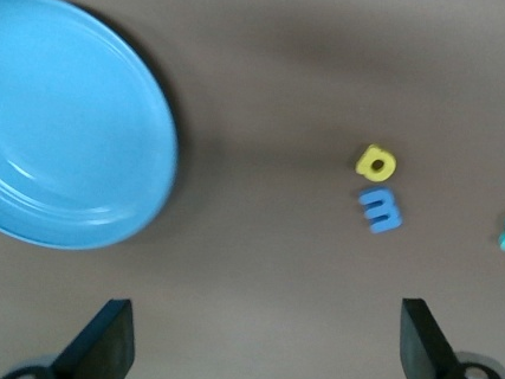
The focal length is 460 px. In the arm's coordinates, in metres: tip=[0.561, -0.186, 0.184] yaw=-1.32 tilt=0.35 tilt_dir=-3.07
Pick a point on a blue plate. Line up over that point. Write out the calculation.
Blue plate: pixel (39, 120)
Going straight down, the gripper lands at: (297, 112)
Offset right in the picture ≈ -0.195 m
Offset up in the picture ≈ -0.005 m
Picture right, in the arm's axes = (cos(yaw), sin(yaw)) = (cos(-1.32), sin(-1.32)) = (0.248, -0.969)
Picture up, in the arm's axes = (-sin(yaw), cos(yaw)) = (0.969, 0.248)
Move = offset right · picture right + offset up · picture up = -0.195 · (0.248, -0.969) + (-0.005) · (0.969, 0.248) = (-0.053, 0.188) m
New position = tip + move = (0.561, -0.186) + (-0.053, 0.188) = (0.508, 0.002) m
Length of the move = √((-0.053)² + 0.188²) = 0.195 m
Lined up already (within 0.02 m)? 0.195 ≥ 0.02, so no
